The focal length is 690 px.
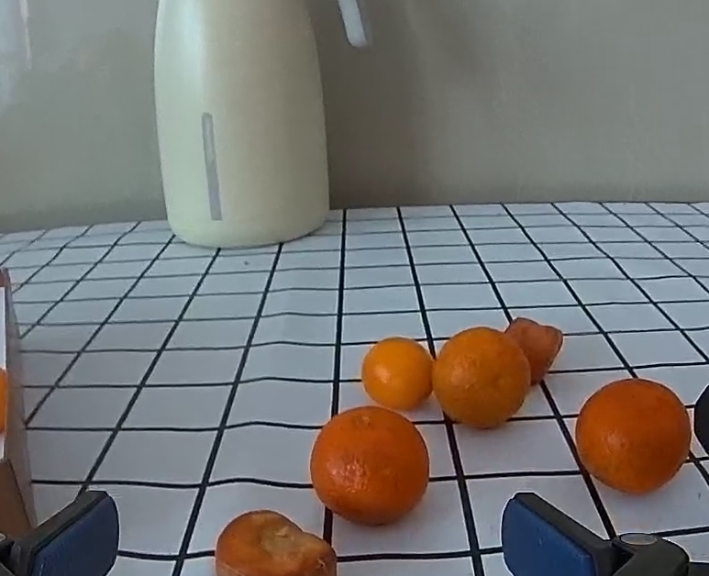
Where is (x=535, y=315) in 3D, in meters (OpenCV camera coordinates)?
(0.102, 0.014, 0.380)

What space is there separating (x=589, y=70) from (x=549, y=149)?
0.285ft

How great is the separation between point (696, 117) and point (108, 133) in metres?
0.58

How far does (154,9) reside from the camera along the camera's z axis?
0.59 m

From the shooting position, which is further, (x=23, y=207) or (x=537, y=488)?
(x=23, y=207)

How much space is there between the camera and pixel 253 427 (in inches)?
11.04

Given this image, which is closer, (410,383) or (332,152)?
(410,383)

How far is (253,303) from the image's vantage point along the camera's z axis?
41.5cm

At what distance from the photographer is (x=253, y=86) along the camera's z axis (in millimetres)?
480

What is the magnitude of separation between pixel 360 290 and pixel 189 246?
6.95 inches

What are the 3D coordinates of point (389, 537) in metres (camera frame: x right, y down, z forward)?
(0.012, 0.081, 0.212)

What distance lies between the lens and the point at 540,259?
46.9 cm

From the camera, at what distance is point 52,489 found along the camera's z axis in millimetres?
238

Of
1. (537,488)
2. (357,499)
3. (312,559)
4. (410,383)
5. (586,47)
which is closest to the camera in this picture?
(312,559)

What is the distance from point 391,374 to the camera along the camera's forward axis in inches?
10.96

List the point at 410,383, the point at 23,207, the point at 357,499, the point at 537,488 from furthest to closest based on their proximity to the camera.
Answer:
the point at 23,207, the point at 410,383, the point at 537,488, the point at 357,499

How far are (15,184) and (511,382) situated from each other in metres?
0.57

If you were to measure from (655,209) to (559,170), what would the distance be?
101mm

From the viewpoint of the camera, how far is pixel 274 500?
0.23m

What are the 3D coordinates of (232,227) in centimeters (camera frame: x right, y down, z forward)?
(-9.0, -4.6, 50.5)

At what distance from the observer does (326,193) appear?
0.56 metres

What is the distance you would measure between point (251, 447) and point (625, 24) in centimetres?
54.2

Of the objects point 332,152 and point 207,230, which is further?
point 332,152
